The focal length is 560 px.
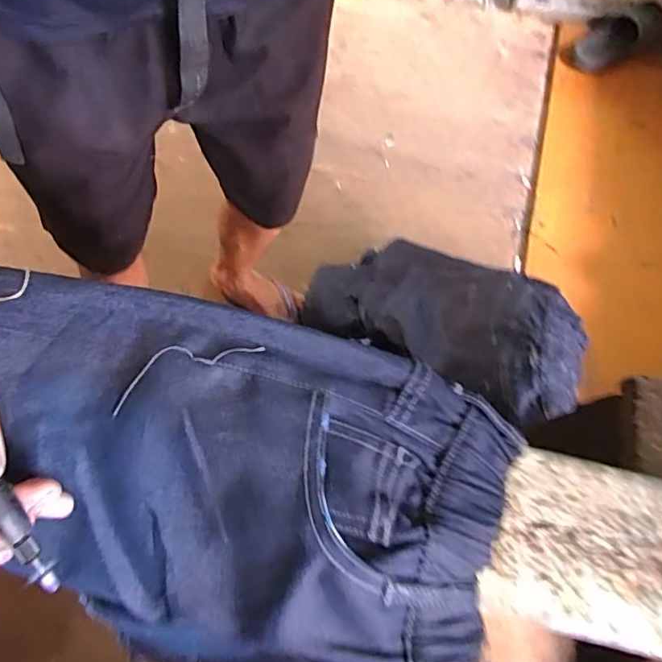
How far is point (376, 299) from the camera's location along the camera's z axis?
1182 millimetres

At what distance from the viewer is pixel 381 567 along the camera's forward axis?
0.289 metres

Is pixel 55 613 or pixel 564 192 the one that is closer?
pixel 55 613

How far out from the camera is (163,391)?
11.88 inches

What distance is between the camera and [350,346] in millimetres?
334

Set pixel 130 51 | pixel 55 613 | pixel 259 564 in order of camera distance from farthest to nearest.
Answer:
pixel 55 613
pixel 130 51
pixel 259 564

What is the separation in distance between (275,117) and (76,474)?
444mm

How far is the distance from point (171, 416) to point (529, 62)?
5.601ft

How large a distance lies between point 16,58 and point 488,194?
49.27 inches

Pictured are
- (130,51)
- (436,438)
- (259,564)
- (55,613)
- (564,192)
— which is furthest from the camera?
(564,192)

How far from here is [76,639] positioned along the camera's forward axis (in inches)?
43.69

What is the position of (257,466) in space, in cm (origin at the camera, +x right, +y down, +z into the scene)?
(-4.0, 7.1, 29.4)

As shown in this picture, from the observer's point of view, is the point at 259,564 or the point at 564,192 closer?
the point at 259,564

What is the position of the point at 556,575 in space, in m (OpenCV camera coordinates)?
(0.122, 0.135, 0.335)

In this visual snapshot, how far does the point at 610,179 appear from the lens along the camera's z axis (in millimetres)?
1531

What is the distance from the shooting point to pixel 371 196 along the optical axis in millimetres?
1422

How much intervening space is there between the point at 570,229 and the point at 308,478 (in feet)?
4.454

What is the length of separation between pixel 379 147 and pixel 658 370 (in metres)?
0.839

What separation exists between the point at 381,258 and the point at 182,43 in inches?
33.93

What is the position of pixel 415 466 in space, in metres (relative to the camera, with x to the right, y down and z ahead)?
(0.045, 0.075, 0.323)

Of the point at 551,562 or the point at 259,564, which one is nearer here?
the point at 259,564

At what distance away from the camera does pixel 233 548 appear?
11.41 inches

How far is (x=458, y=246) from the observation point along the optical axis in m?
1.376
